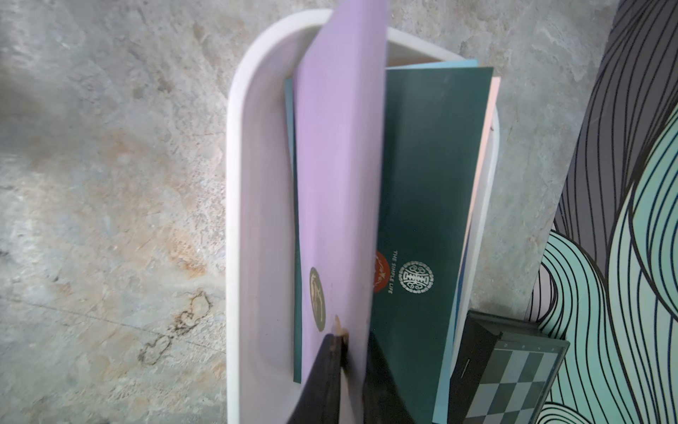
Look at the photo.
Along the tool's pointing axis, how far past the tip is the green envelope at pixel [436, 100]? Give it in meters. I'd say 0.042 m.
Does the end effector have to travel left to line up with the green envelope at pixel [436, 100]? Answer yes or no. no
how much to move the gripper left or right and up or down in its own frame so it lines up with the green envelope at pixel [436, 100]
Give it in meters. You'd move 0.036 m right and 0.082 m up.
